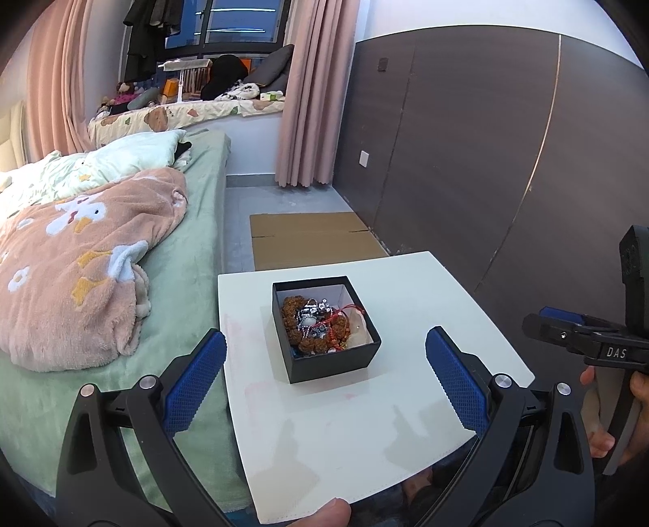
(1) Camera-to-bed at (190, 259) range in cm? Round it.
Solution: 42
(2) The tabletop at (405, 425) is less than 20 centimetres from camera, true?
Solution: no
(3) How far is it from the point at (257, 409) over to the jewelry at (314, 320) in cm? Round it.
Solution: 14
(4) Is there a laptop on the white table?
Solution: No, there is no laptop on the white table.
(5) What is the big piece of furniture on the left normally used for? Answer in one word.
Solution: Sleeping
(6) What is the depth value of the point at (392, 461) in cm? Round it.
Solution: 20
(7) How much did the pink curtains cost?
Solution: Can't tell from the photo.
